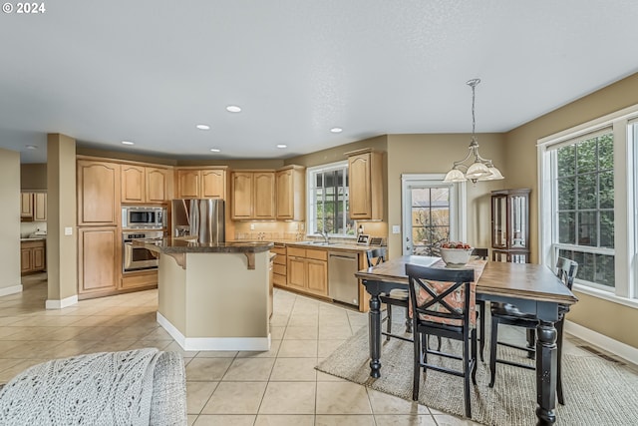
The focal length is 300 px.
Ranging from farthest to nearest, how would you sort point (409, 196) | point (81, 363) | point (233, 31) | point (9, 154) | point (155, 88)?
point (9, 154)
point (409, 196)
point (155, 88)
point (233, 31)
point (81, 363)

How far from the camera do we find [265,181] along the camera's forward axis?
6125mm

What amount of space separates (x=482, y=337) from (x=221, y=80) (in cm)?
332

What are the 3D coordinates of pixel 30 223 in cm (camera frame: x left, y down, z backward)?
(715, 27, -749)

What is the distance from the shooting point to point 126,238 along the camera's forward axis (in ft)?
17.3

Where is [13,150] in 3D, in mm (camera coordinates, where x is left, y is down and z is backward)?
(5528, -1136, -5469)

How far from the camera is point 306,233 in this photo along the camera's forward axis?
5.96 metres

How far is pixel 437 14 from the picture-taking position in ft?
6.18

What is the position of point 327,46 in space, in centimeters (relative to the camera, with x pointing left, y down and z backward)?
(-6, -123, -222)

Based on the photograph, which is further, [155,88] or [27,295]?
[27,295]

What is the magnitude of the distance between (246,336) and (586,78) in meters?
4.06

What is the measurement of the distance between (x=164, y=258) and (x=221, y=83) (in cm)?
211

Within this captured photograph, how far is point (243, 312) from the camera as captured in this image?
3.00 m

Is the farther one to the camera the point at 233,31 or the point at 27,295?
the point at 27,295

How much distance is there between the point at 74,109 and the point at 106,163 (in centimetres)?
184

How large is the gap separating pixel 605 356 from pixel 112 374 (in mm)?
3905

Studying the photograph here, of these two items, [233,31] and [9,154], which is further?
[9,154]

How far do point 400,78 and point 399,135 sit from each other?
188cm

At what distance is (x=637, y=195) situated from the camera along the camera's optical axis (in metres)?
2.78

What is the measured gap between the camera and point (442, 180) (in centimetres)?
446

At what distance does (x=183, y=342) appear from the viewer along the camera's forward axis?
3.04m

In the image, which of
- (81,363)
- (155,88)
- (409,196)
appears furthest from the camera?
(409,196)

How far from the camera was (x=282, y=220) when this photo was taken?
6172 mm
